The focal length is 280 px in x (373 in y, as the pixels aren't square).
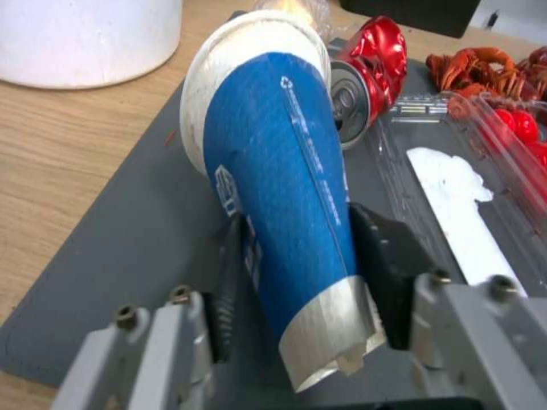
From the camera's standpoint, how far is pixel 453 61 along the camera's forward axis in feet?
1.06

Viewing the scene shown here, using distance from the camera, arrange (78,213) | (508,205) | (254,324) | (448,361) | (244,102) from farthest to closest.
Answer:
(508,205) > (78,213) > (254,324) > (244,102) > (448,361)

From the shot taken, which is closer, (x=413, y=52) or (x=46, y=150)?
(x=46, y=150)

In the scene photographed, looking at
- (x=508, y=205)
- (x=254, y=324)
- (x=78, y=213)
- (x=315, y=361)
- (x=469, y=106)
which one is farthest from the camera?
(x=469, y=106)

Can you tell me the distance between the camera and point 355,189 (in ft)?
0.68

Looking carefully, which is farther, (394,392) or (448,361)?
(394,392)

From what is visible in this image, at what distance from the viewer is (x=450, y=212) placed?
202 millimetres

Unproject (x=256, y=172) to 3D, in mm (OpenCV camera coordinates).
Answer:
(-5, -10, 104)

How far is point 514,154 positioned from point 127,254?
29.4 centimetres

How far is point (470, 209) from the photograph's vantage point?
0.673ft

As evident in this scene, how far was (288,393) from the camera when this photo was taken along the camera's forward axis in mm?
121

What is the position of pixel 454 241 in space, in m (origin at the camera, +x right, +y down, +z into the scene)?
(0.124, 0.017, 0.186)

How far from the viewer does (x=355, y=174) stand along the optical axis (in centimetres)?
21.7

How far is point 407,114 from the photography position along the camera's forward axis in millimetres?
276

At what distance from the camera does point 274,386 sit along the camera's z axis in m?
0.12

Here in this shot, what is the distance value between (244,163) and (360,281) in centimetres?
5.3

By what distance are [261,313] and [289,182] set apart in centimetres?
6.3

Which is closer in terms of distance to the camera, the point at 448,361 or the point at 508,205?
the point at 448,361

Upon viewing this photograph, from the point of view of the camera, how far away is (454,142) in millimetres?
255

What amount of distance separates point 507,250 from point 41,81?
36.1 cm

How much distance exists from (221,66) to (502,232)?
8.27 inches

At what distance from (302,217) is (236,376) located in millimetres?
64

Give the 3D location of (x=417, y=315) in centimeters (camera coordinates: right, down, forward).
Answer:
(4.1, 2.3, 7.7)
